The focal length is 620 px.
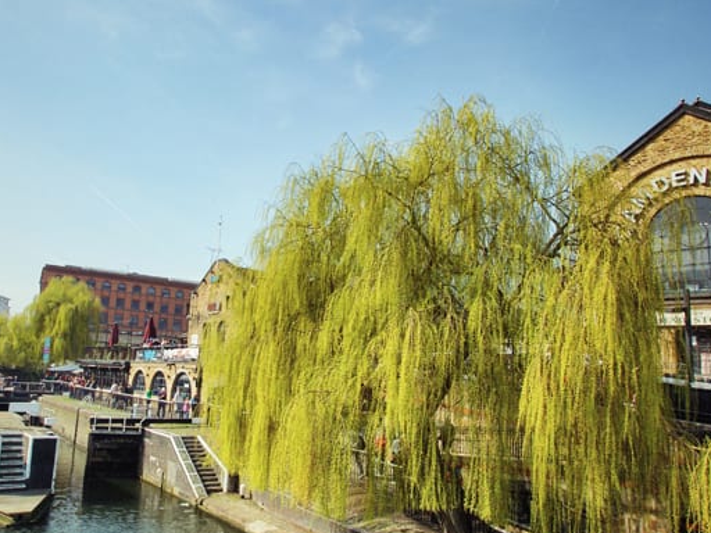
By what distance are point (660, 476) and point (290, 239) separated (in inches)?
319

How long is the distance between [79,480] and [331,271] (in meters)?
18.0

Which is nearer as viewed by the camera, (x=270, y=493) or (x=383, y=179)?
(x=383, y=179)

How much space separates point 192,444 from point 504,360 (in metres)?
17.4

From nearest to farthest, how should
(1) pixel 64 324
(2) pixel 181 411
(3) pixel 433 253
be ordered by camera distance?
(3) pixel 433 253 → (2) pixel 181 411 → (1) pixel 64 324

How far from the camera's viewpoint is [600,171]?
1221 cm

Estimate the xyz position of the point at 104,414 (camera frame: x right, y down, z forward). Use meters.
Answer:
(-13.83, 8.18, 32.29)

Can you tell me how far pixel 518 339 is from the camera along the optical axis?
11632 mm

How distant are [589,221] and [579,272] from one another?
1109 mm

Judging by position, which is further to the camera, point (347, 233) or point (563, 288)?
point (347, 233)

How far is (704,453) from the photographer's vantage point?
10664 mm

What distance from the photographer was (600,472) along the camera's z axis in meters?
10.4

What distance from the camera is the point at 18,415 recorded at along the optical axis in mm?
29237

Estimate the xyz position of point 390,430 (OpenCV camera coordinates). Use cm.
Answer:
(60, 303, 1149)

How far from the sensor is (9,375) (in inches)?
2247

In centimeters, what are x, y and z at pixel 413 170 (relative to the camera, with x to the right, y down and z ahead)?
(109, -192, 1277)

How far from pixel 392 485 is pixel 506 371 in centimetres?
378

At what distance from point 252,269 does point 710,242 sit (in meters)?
15.0

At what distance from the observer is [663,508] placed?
39.3 feet

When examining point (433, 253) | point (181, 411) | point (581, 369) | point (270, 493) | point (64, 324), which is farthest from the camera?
point (64, 324)

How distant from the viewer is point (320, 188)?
13.8 metres

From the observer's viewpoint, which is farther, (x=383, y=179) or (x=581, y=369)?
(x=383, y=179)

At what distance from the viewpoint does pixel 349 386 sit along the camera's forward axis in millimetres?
11974
